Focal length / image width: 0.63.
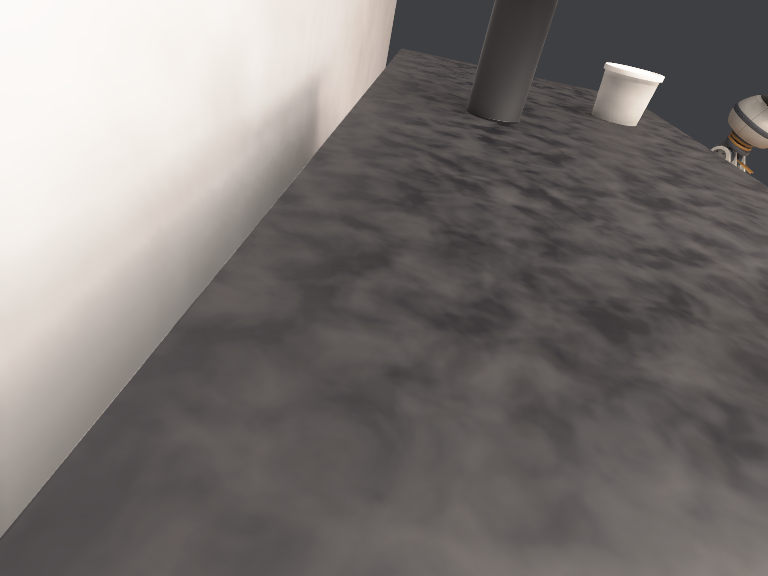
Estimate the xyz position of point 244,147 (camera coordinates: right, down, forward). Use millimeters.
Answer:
(-244, -246, 856)

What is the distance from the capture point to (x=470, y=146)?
0.59 metres

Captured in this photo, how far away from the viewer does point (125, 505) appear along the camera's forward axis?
0.16 metres

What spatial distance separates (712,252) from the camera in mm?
443

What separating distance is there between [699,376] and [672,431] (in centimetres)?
6.1

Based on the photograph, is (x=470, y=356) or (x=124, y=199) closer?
(x=470, y=356)

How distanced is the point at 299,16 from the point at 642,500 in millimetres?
1074

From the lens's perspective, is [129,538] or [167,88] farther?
[167,88]

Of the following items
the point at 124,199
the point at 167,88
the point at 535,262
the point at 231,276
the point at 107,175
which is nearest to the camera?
the point at 231,276

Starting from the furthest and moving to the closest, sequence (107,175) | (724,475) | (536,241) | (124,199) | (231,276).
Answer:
1. (124,199)
2. (107,175)
3. (536,241)
4. (231,276)
5. (724,475)

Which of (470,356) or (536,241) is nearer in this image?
(470,356)

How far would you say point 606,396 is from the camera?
9.77 inches

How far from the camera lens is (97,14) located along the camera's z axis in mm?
424

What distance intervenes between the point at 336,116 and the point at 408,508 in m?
1.66

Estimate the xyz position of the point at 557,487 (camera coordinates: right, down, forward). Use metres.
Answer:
(0.069, 0.080, 0.196)

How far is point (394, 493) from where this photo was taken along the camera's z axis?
18.0cm

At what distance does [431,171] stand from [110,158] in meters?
0.32

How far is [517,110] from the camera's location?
2.396 feet

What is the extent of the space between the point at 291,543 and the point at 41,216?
1.274 ft

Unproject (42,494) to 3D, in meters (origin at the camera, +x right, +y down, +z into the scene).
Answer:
(-0.110, 0.066, 0.157)

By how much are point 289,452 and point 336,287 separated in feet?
0.39

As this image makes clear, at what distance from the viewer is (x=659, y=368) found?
0.908 feet

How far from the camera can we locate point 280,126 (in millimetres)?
1045
